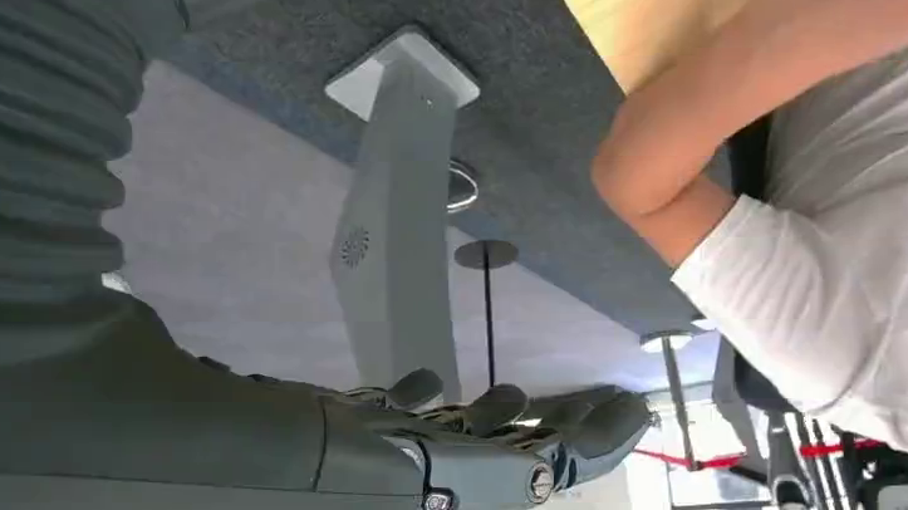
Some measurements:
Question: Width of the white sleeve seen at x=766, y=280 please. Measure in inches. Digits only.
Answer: 5.0

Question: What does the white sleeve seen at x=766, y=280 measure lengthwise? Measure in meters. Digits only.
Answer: 0.194

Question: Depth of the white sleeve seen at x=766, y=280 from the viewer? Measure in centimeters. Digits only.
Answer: 52.1

